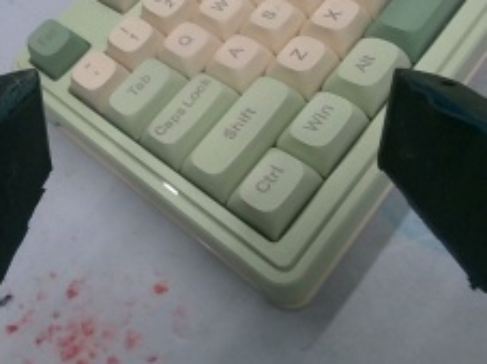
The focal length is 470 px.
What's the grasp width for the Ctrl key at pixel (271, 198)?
1.6 centimeters.
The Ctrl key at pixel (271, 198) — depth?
12.5 centimeters.
